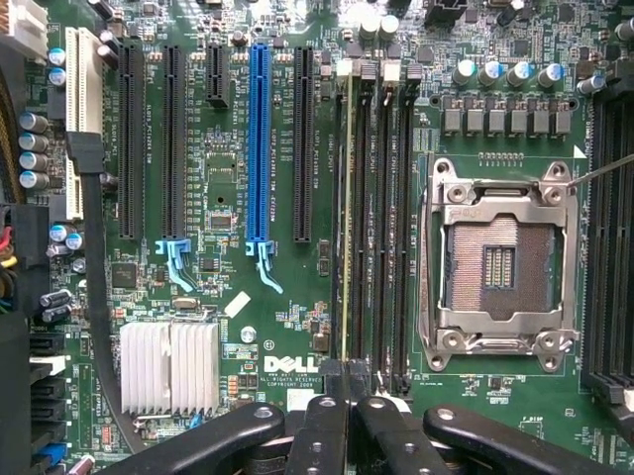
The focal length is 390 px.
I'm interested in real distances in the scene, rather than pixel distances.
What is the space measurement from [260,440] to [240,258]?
10.8cm

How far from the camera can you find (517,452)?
8.5cm

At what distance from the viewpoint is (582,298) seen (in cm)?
19.1

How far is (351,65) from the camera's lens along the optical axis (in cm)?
16.8

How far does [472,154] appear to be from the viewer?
7.41 inches

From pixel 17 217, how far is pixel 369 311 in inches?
6.44

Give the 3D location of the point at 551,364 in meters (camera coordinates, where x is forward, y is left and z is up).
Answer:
(0.193, -0.118, -0.061)

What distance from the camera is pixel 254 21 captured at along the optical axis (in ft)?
0.611

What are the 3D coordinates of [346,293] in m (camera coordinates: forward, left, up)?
(0.182, -0.014, -0.024)

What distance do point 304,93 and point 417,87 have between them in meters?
0.051

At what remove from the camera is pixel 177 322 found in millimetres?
192

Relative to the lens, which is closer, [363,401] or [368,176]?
[363,401]

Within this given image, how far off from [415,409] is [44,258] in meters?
0.194

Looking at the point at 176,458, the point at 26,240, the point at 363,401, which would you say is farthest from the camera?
the point at 26,240

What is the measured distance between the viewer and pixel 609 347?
0.615 feet

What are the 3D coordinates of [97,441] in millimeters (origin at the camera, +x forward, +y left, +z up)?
(195, 110, -101)

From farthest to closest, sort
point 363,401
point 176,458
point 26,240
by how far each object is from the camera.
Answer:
1. point 26,240
2. point 363,401
3. point 176,458

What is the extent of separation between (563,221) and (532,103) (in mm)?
59

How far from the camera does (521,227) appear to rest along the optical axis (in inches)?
7.33

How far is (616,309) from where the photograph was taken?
0.186m

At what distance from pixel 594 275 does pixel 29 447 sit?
27.1cm

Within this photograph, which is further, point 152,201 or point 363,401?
point 152,201

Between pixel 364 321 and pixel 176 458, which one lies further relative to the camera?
pixel 364 321
